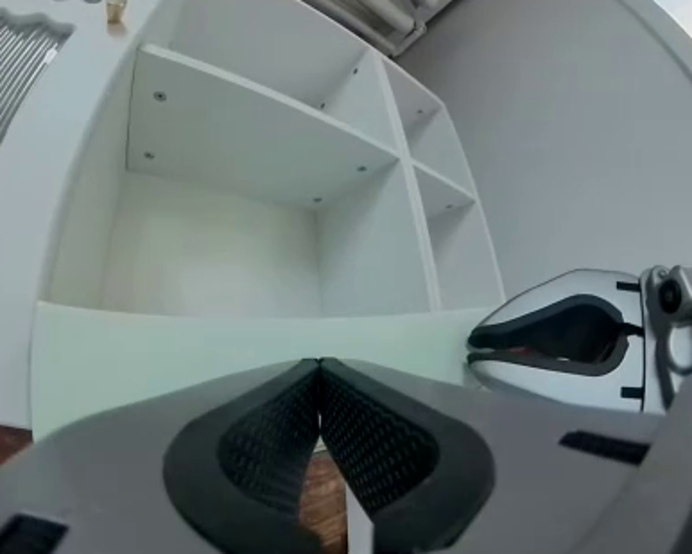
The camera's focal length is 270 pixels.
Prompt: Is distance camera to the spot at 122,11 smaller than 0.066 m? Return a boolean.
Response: false

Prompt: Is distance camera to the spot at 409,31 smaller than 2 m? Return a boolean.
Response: true

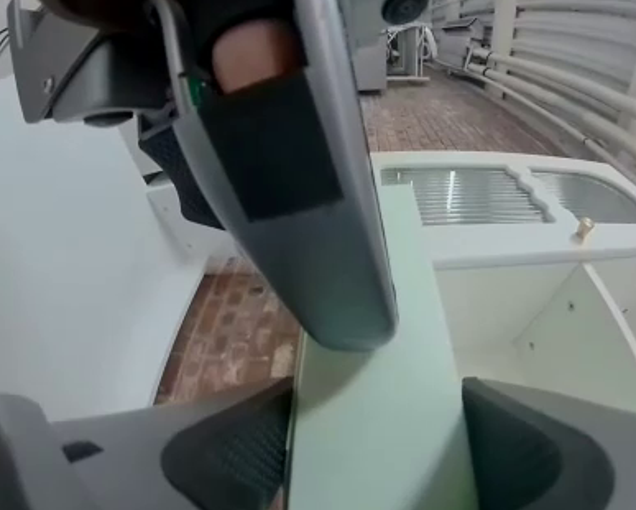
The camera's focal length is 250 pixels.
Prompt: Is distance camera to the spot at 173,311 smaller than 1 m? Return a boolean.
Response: true

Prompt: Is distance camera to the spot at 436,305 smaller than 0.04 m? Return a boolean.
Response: false

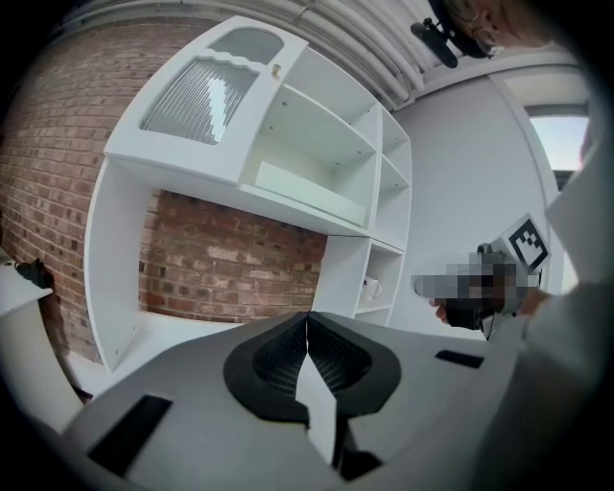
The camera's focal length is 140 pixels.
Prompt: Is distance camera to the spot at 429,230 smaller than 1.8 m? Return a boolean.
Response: true

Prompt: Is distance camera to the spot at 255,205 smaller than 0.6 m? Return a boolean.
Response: true

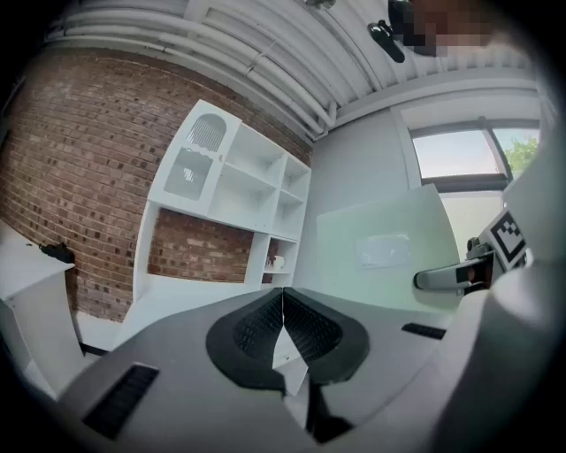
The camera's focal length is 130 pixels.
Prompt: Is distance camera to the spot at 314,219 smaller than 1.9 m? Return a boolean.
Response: true

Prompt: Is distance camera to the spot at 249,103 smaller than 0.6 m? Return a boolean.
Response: false

